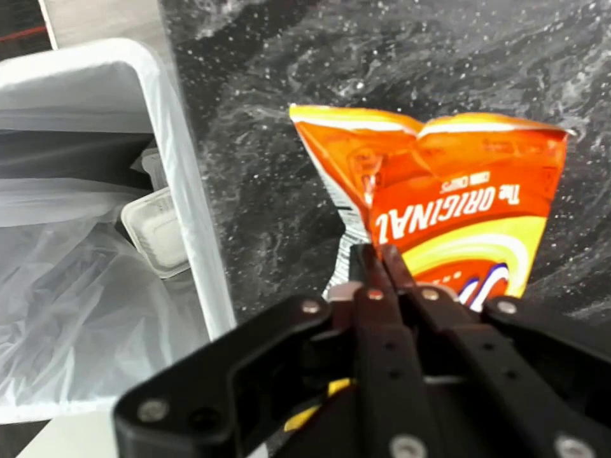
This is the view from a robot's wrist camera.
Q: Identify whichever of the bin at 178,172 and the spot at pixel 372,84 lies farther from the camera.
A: The bin at 178,172
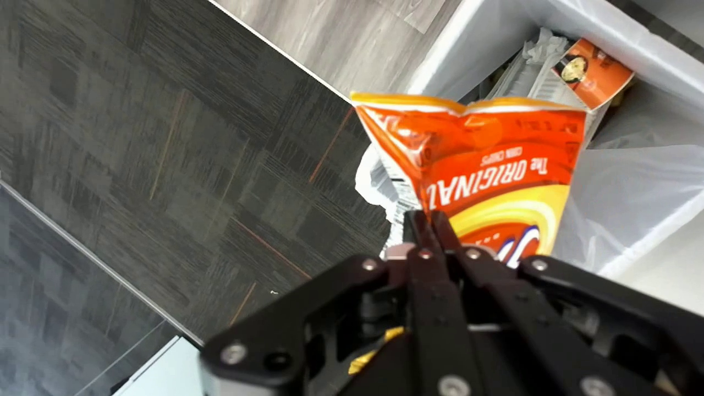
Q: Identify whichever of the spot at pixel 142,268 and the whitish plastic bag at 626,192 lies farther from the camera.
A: The spot at pixel 142,268
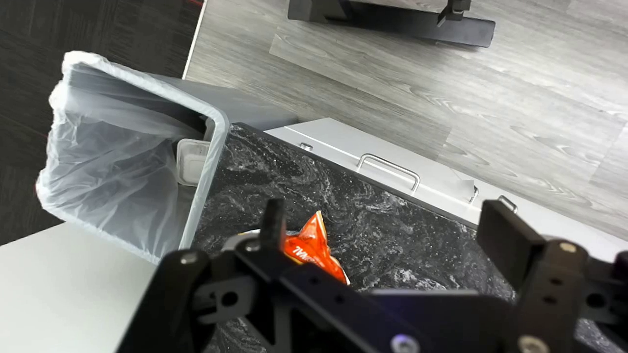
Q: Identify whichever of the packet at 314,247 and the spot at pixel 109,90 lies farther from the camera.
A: The spot at pixel 109,90
